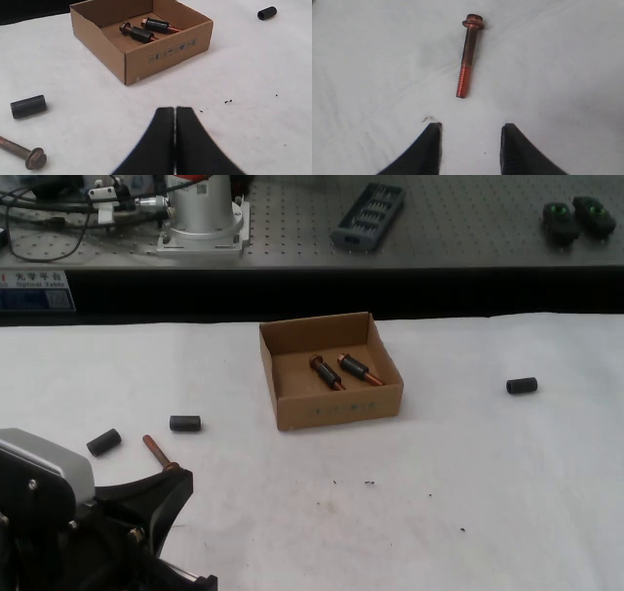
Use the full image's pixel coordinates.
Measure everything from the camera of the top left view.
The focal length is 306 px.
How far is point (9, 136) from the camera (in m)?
0.30
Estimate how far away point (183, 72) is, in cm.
41.0
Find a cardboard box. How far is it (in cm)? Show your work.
Position in the image: (165, 50)
Endpoints: (87, 48), (208, 18)
Size in pixels = sqrt((208 - 87)**2 + (48 - 18)**2) = 125 px
Actual size ~ 17.8 cm
Distance from the camera = focal length * actual size / size in pixels = 306 * 17.8 / 125 = 43.6 cm
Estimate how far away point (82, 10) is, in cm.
45.5
